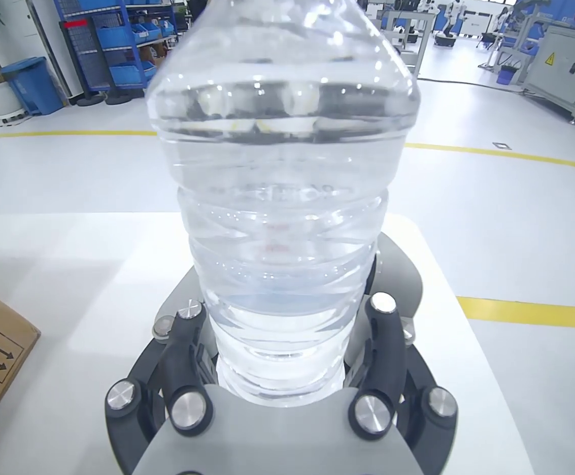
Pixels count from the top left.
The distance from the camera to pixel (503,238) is 47.9 in.
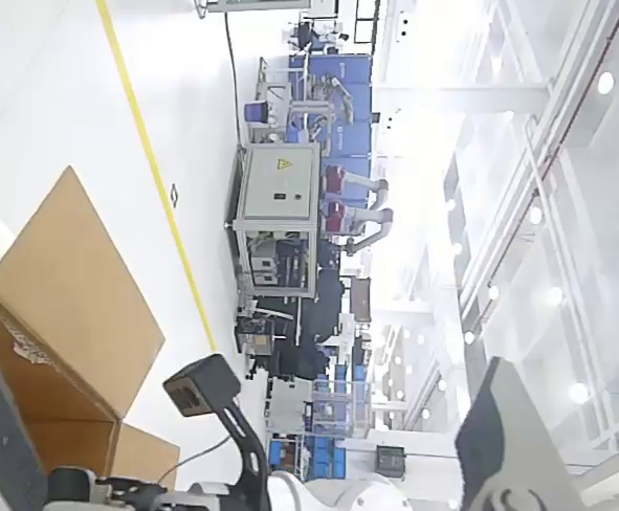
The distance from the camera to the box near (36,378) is 17.9 in.
